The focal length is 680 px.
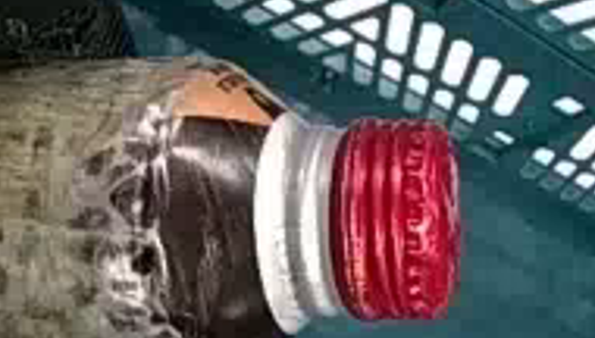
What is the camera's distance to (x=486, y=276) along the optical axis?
33.5cm

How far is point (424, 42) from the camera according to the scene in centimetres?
26.8

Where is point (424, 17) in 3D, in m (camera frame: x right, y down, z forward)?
(0.048, -0.056, 0.254)

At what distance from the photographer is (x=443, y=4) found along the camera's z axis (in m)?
0.242

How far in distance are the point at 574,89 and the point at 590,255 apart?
13.6 centimetres

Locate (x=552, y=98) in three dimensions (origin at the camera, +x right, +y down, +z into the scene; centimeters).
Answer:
(10.4, -2.9, 26.8)

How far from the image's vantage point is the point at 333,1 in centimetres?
26.9

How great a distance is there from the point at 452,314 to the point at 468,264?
27 millimetres

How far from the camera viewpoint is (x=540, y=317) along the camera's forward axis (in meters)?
0.338

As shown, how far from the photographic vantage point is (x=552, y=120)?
0.924 ft

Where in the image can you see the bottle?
(36,233)

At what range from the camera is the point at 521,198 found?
34.9 cm

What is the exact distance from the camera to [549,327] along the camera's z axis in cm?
33.8
